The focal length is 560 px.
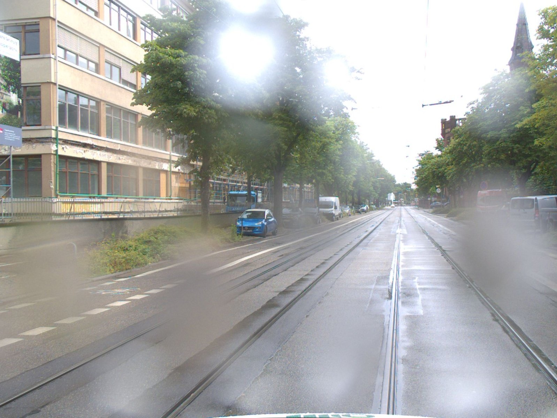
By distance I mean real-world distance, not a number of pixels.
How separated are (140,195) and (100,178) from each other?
6025mm

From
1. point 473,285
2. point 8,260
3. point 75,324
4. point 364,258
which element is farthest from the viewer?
point 8,260

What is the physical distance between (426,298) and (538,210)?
21.2 meters

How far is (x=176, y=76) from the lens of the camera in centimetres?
2118

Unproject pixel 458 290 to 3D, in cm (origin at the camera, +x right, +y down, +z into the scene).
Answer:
(320, 138, 989)

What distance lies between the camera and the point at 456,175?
65.8 metres

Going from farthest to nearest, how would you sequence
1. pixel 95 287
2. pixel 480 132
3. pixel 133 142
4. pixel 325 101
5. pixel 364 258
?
1. pixel 133 142
2. pixel 480 132
3. pixel 325 101
4. pixel 364 258
5. pixel 95 287

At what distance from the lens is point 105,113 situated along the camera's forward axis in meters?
41.5

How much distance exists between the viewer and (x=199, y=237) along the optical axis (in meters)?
21.3

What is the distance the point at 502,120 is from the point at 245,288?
36347 mm

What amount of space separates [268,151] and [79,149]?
14125mm

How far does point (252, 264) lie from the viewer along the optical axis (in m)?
15.3

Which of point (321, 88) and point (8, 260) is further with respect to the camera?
point (321, 88)

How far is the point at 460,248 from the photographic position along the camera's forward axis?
63.7 feet

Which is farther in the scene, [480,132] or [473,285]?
[480,132]

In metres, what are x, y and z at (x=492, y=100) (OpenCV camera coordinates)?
(15.63, -7.54, 40.55)

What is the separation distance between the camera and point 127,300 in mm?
9931

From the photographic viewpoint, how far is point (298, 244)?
2277 cm

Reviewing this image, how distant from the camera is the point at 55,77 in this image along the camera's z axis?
35.3 meters

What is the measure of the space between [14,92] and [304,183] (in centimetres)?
2999

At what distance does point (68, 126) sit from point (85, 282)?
85.5 feet

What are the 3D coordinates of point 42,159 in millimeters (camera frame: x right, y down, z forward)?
(-14728, -2948, 35680)

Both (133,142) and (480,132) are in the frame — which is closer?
(480,132)
